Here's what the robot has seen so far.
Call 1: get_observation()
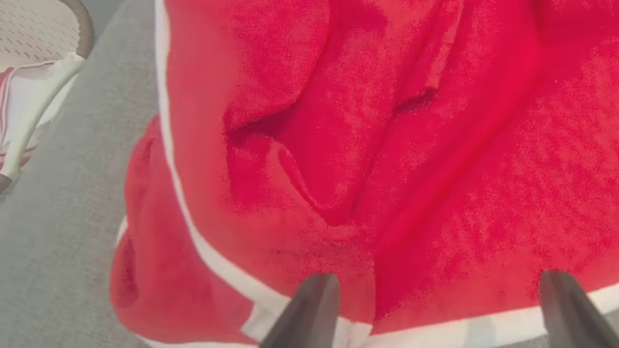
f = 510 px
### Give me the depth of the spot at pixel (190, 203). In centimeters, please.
12.7

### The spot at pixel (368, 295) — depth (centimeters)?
14.0

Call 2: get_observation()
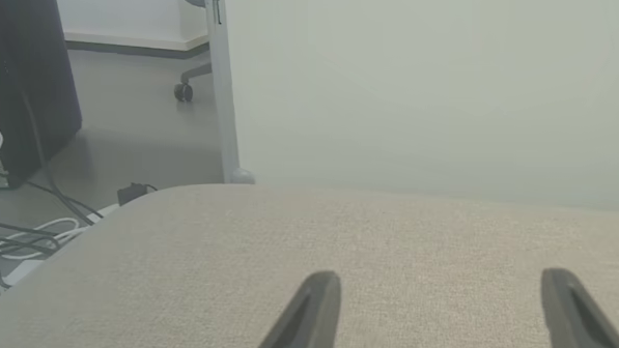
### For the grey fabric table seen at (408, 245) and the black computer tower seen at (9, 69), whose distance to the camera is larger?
black computer tower

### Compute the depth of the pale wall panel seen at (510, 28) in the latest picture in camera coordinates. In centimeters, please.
72.6

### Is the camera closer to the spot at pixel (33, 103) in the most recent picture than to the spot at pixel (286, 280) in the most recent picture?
no

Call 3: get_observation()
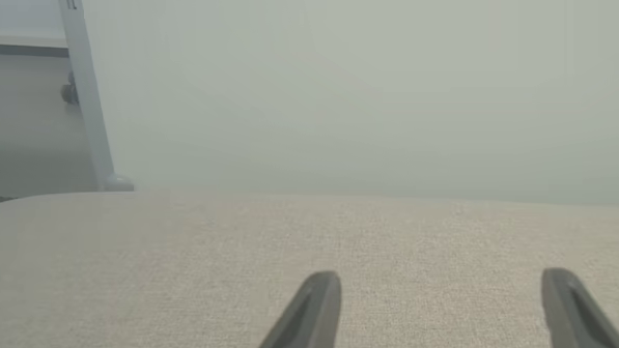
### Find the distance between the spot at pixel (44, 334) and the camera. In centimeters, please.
30.8

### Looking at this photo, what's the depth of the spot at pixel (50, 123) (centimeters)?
202.5

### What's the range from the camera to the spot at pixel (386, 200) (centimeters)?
47.3

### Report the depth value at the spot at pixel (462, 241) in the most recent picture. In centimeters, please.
38.4

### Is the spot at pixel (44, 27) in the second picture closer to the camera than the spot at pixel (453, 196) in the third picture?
no

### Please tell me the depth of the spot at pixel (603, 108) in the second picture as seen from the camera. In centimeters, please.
72.5

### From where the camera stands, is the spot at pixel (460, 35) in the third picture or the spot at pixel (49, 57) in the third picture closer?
spot at pixel (460, 35) in the third picture

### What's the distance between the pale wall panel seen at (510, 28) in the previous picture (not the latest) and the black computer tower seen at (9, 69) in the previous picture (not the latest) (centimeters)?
126.6

